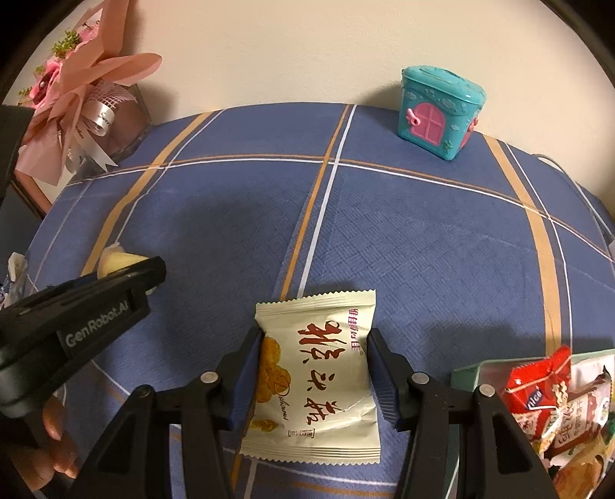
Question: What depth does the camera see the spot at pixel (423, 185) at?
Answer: Approximately 0.17 meters.

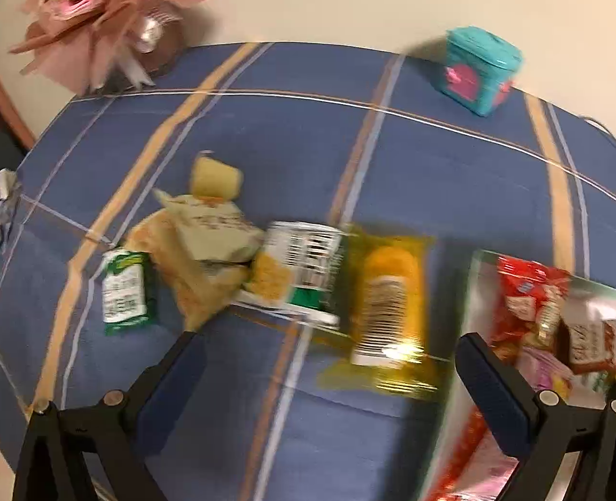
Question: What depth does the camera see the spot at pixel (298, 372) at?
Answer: Approximately 0.18 meters.

